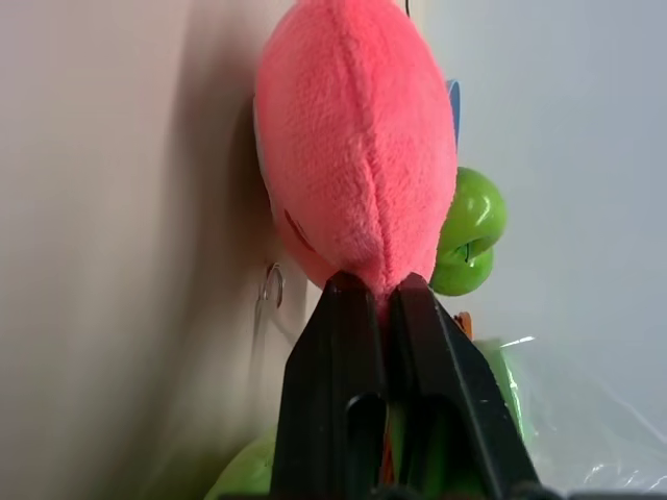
**Give me the range from the camera to the spot at pixel <280, 38>.**
8.4 cm

**What depth does the camera see the spot at pixel <214, 435> at?**
10.6 cm

**How much distance separates the camera from the spot at pixel <54, 152>?**
6.4 cm

**What is the distance between the camera and the spot at pixel <44, 19>?**
6.2 cm

**Depth reading at the spot at pixel <39, 27>?**
6.1 cm

